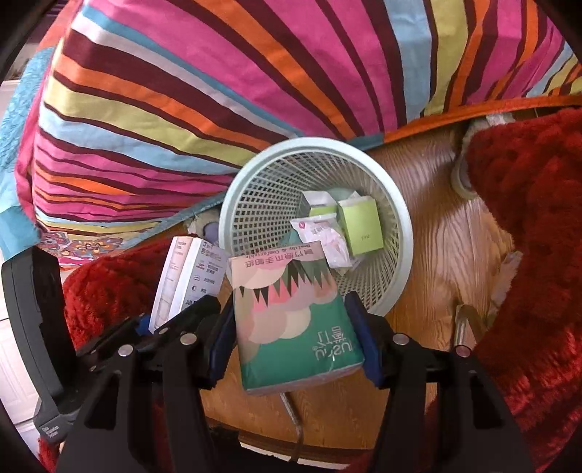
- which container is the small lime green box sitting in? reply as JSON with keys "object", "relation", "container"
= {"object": "small lime green box", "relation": "in", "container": "round white perforated bin"}
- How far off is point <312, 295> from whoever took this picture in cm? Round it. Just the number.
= 10
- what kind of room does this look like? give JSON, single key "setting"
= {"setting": "bedroom"}
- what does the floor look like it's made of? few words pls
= wood or wood-look planks
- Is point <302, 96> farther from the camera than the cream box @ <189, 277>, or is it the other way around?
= point <302, 96>
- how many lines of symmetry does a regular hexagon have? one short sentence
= A regular hexagon has six lines of symmetry.
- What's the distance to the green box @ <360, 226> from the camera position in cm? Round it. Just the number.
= 34
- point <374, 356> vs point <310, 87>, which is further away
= point <310, 87>
